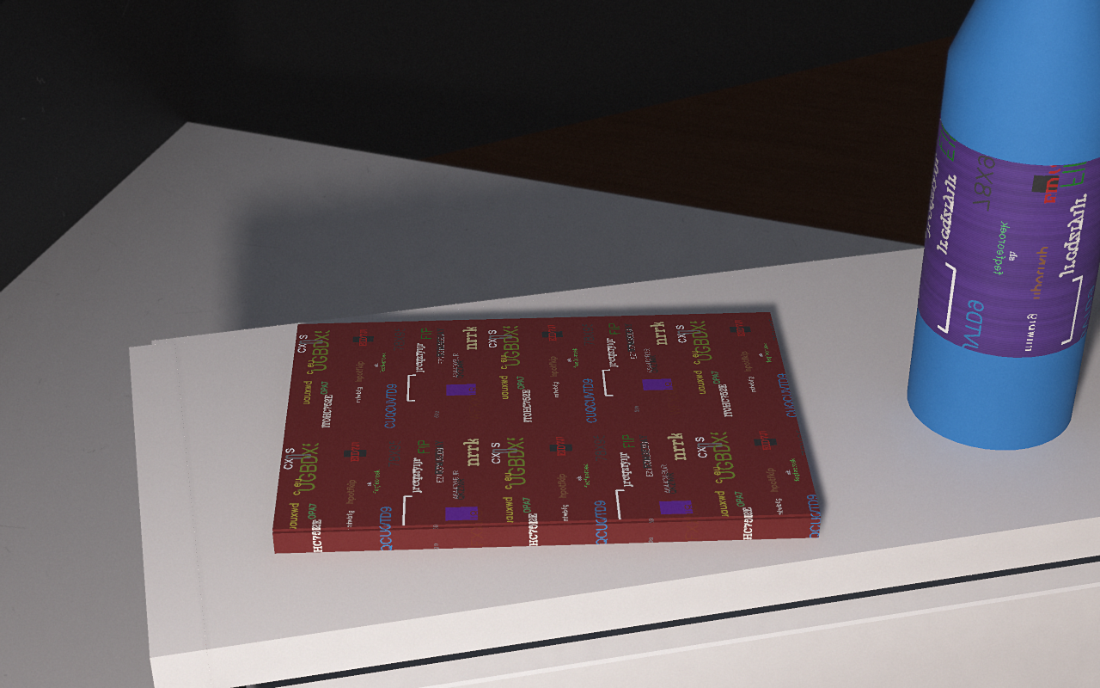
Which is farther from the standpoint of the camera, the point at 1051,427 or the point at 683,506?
the point at 1051,427

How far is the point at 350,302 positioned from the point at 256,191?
0.574 ft

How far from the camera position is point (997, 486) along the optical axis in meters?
0.670

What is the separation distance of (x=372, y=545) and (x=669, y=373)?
137mm

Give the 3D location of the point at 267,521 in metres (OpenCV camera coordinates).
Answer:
(-0.096, 0.060, 0.656)

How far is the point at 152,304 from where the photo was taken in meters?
1.309

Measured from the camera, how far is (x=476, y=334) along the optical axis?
0.733 m

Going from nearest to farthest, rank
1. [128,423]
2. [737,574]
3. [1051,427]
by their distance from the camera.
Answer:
[737,574] < [1051,427] < [128,423]

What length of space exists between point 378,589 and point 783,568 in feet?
0.438

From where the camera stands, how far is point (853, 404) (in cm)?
71.1

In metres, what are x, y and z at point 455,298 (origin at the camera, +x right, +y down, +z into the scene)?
(-0.064, -0.031, 1.313)

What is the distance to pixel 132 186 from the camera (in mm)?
1445

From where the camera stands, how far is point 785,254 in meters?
1.359

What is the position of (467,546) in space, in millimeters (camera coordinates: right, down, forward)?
(-28, 67, 643)

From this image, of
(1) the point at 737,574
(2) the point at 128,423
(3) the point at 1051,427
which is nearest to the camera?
(1) the point at 737,574

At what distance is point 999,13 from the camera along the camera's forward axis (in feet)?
2.012

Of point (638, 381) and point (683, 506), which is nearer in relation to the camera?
point (683, 506)

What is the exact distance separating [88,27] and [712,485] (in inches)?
33.55

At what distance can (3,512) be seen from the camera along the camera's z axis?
1123 millimetres

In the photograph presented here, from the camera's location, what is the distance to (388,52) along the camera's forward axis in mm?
2728

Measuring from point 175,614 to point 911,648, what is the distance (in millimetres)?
246

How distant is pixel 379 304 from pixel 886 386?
25.05 inches
